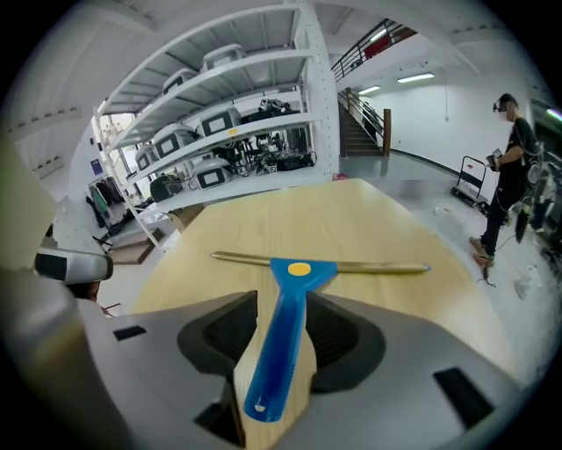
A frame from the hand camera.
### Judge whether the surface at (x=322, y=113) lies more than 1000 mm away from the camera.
No.

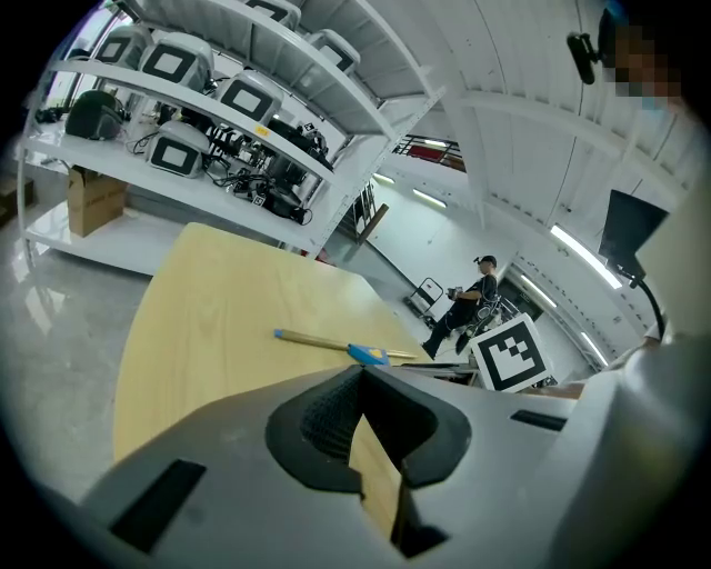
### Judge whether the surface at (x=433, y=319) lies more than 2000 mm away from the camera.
Yes.

